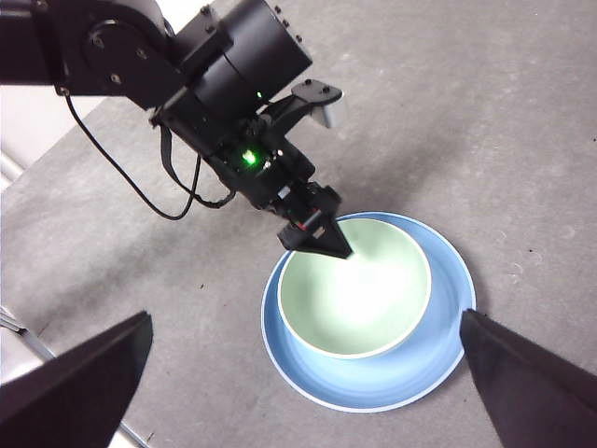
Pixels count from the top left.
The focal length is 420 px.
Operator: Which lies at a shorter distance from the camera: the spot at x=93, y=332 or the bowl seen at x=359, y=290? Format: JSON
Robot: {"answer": "bowl seen at x=359, y=290"}
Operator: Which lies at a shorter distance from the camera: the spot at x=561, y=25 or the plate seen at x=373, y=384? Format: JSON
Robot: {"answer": "plate seen at x=373, y=384"}
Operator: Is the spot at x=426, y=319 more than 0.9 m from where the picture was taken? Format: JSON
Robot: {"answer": false}
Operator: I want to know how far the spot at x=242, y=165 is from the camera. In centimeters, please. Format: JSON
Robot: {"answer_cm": 30.0}
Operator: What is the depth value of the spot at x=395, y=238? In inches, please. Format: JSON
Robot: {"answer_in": 15.6}
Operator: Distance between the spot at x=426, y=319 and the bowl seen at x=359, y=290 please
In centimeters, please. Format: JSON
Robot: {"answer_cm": 7.0}
